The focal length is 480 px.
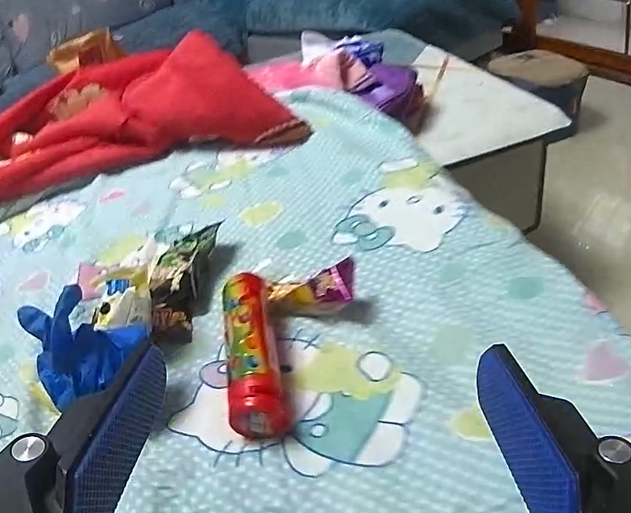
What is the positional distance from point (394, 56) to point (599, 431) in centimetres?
101.6

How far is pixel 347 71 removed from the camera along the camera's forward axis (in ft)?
2.325

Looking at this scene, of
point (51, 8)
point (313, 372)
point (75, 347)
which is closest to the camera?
point (75, 347)

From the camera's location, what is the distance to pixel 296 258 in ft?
1.122

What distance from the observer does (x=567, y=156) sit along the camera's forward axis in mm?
1362

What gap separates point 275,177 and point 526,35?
2.210 meters

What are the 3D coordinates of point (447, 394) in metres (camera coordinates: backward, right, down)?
(-0.233, 0.067, 0.071)

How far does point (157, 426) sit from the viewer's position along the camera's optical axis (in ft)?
0.821

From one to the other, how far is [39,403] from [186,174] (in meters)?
0.277

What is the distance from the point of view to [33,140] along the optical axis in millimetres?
533

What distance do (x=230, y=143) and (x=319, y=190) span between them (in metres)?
0.156

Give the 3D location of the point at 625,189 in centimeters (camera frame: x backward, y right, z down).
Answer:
(-118.7, 90.7, -18.3)

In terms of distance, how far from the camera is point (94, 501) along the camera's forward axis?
0.238 ft

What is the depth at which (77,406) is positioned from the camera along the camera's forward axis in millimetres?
89

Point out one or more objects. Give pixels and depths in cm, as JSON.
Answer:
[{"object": "purple-ended wrapper", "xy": [317, 289], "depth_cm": 28.8}]

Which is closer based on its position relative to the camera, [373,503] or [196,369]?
[373,503]

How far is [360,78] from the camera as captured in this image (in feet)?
2.347

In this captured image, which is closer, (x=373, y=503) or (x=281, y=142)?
(x=373, y=503)
